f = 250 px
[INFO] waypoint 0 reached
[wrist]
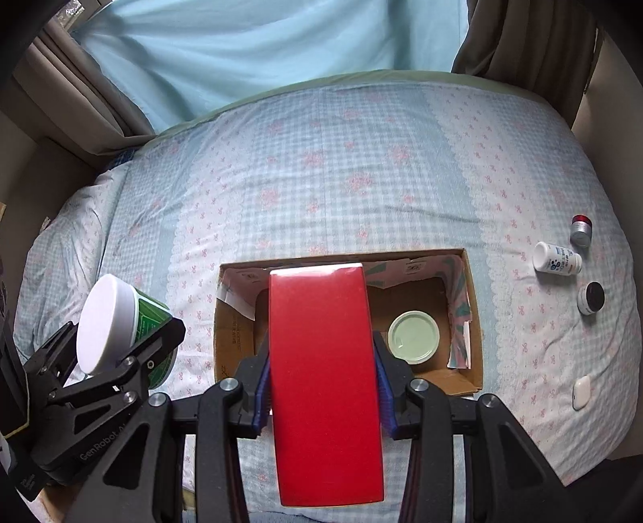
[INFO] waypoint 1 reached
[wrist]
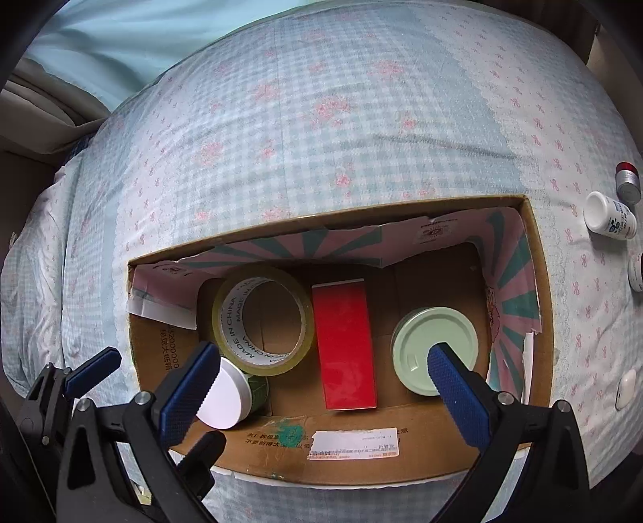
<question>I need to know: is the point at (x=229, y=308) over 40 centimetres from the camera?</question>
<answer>No</answer>
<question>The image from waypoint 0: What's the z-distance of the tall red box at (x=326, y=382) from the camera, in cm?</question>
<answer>8.4 centimetres</answer>
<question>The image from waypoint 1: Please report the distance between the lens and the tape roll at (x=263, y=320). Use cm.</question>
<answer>23.8 centimetres</answer>
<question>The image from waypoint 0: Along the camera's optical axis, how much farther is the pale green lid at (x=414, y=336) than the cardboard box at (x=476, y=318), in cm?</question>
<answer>6.3 centimetres</answer>
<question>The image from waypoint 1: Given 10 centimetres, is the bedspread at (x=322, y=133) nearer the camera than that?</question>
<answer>No</answer>
